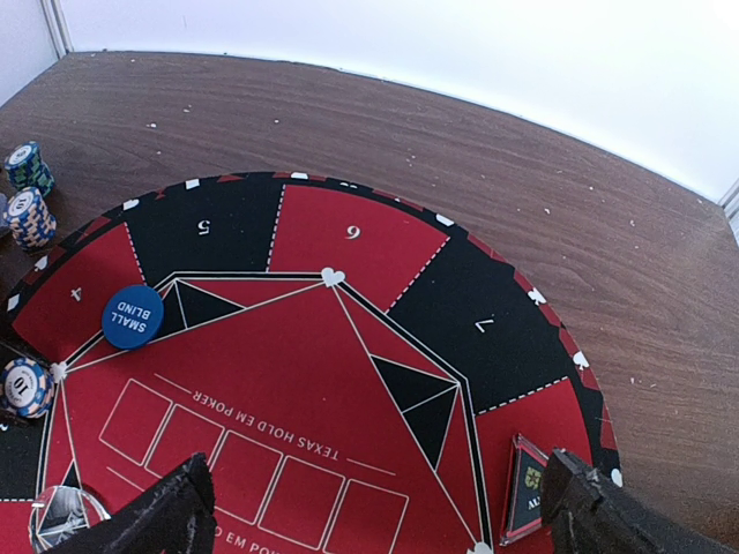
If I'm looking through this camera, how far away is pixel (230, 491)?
Roughly 18.3 cm.
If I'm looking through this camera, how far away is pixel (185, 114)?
Roughly 36.8 cm.
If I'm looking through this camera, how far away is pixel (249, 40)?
Roughly 46.5 cm.
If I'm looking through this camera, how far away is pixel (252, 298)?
Roughly 25.3 cm.
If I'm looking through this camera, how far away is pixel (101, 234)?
Roughly 26.6 cm.
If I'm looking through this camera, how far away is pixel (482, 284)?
Roughly 28.2 cm.
